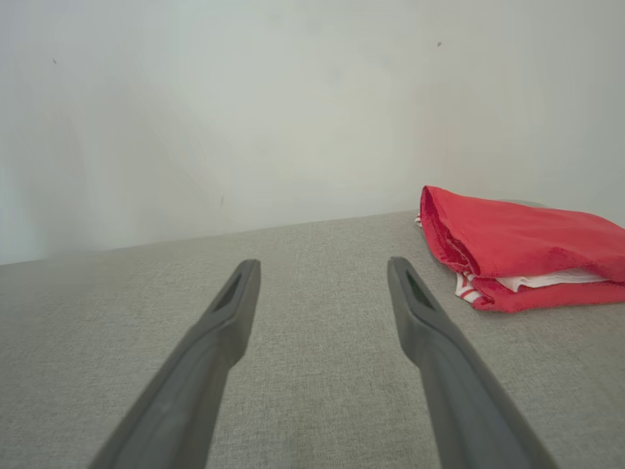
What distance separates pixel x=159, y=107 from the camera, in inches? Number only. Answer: 20
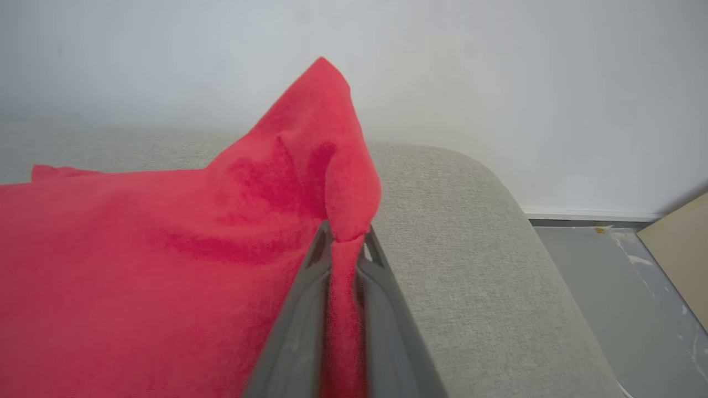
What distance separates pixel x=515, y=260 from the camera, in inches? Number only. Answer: 8
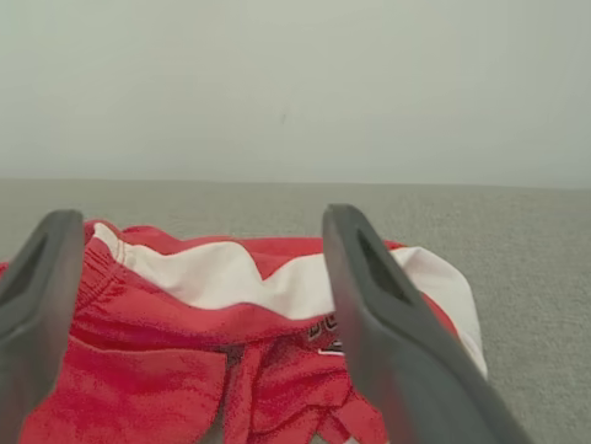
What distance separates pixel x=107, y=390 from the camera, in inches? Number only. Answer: 9
